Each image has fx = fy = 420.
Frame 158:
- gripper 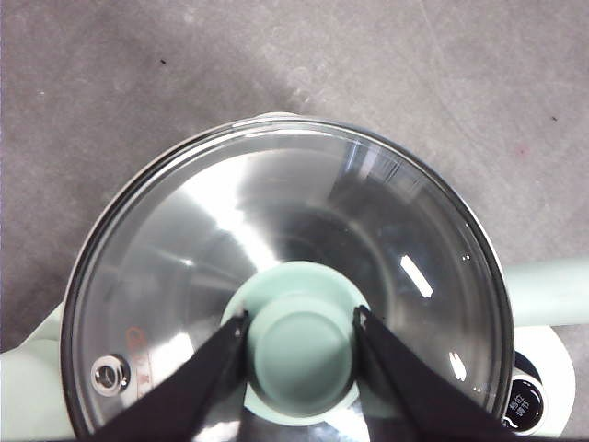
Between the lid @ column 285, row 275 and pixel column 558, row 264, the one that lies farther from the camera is pixel column 558, row 264.
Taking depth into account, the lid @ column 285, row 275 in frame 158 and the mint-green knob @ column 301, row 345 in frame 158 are 2.4 centimeters apart.
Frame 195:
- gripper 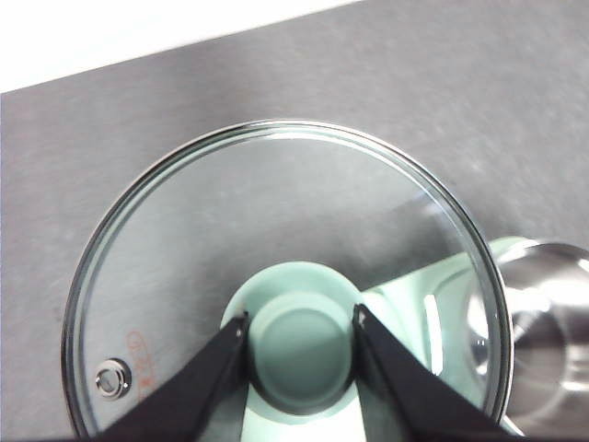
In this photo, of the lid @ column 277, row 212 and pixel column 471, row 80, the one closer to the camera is the lid @ column 277, row 212.
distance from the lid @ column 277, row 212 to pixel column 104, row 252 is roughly 32.9 centimeters
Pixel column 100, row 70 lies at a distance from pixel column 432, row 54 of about 42.8 centimeters.
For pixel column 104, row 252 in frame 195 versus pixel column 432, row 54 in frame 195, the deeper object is pixel column 432, row 54 in frame 195.
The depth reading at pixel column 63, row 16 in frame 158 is 30.5 centimeters.
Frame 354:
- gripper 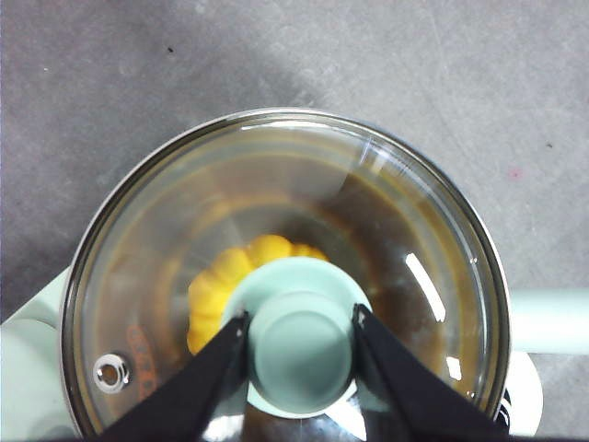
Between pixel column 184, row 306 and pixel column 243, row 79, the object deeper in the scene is pixel column 243, row 79.
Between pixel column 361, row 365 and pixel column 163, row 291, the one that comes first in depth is pixel column 361, row 365.
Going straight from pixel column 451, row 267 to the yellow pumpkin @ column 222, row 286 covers 8.9 centimeters.
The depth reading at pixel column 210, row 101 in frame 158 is 30.6 centimeters.
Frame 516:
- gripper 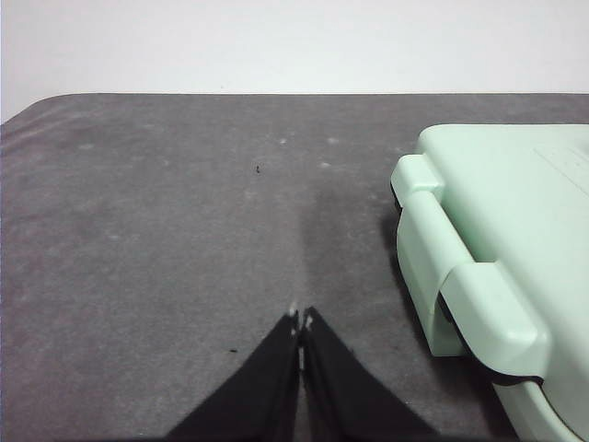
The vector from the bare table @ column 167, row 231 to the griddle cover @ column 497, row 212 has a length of 25.8 centimeters.
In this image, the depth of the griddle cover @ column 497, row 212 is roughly 22.7 centimeters.
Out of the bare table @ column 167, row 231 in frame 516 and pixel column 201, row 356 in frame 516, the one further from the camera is the bare table @ column 167, row 231 in frame 516.
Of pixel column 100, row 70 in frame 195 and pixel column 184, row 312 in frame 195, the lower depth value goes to pixel column 184, row 312 in frame 195.
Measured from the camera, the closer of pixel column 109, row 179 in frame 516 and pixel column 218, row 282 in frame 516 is pixel column 218, row 282 in frame 516.
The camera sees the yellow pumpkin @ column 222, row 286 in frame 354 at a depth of 16.7 centimeters.
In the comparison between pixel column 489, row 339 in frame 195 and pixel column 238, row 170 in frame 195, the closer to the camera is pixel column 489, row 339 in frame 195.
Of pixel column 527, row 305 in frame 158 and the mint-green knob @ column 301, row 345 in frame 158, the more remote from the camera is pixel column 527, row 305 in frame 158.
